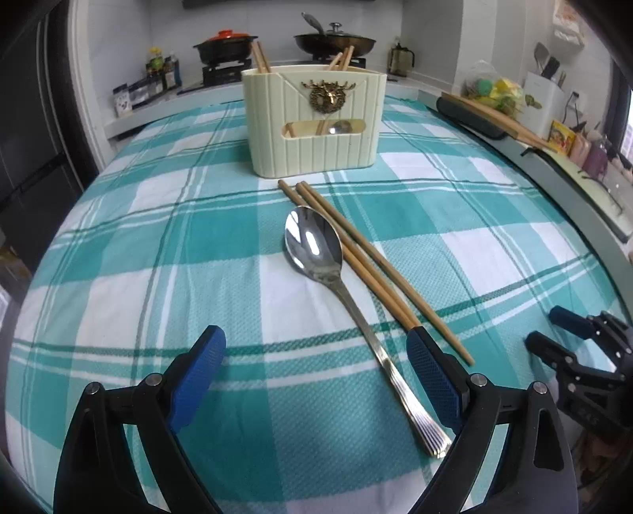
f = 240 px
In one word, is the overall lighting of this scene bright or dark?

Bright

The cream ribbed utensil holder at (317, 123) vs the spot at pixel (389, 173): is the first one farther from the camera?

No

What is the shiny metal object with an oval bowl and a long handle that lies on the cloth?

It is a metal spoon.

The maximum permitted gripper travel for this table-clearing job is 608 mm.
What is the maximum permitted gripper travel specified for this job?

The maximum permitted gripper travel is 608 mm.

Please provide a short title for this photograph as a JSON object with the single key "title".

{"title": "Spoon and Chopsticks on a Checked Tablecloth"}

